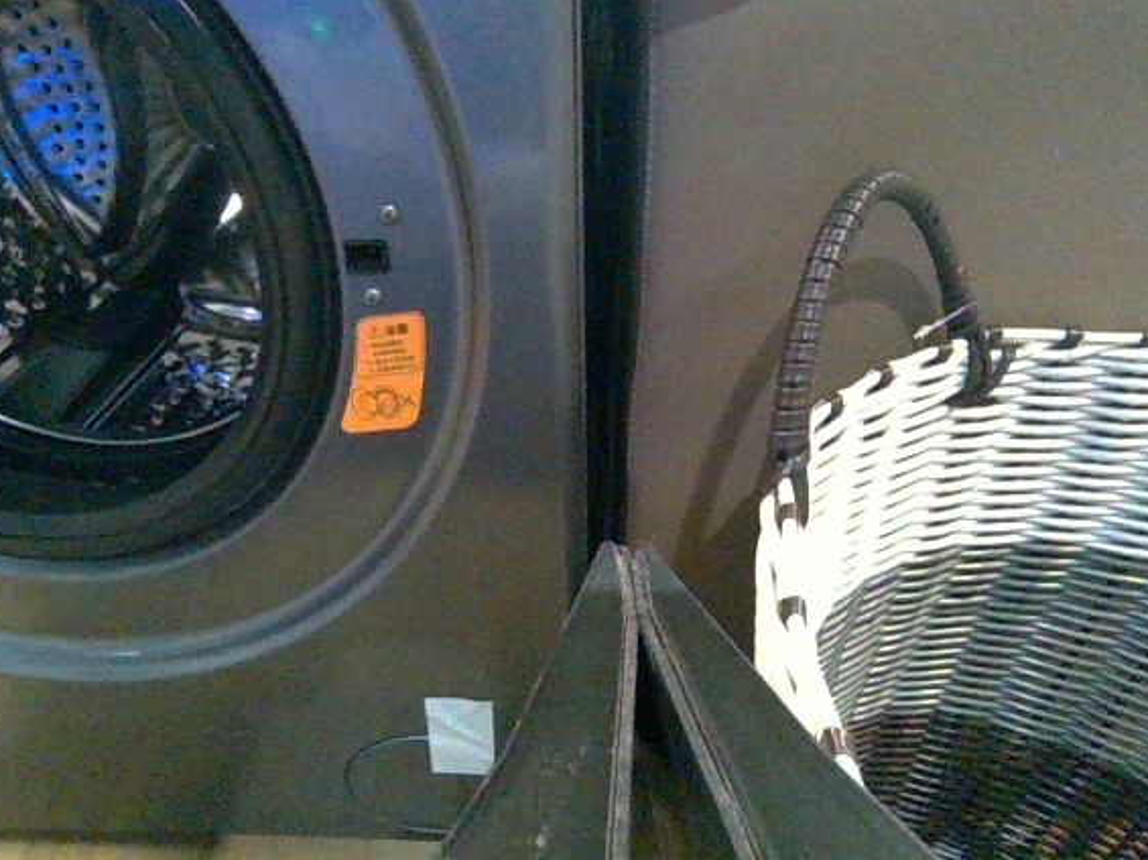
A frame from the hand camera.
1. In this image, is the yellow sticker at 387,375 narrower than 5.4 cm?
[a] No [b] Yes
[b] Yes
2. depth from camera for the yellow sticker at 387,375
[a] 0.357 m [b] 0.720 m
[a] 0.357 m
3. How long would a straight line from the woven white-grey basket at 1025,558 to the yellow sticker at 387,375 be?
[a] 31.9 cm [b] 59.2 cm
[a] 31.9 cm
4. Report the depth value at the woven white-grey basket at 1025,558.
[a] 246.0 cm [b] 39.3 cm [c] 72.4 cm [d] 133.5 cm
[b] 39.3 cm
